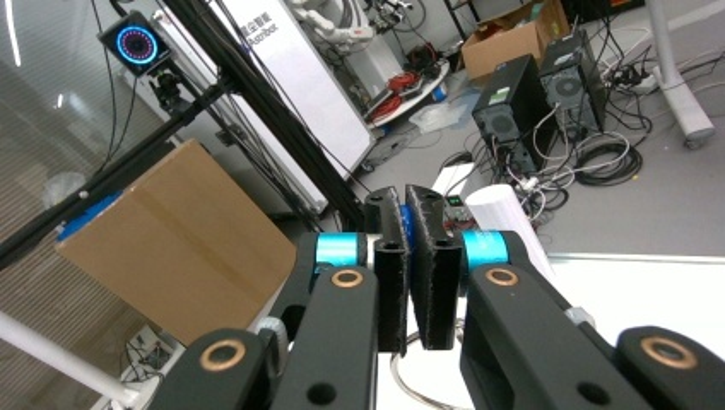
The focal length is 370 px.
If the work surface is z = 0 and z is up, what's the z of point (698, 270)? Its height is 0.0 inches.
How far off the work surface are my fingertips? The drop is 11.6 inches.
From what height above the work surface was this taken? It's 13.8 inches up.
